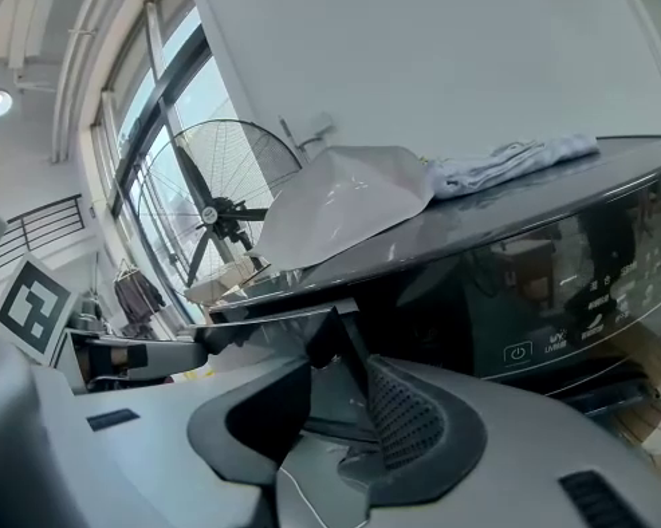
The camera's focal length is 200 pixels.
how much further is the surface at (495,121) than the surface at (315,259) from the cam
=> About 33.7 cm.
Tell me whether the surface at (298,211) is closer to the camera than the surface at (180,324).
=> Yes.
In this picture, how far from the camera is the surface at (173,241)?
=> About 195.2 cm.
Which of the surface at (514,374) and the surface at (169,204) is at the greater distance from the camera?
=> The surface at (169,204).
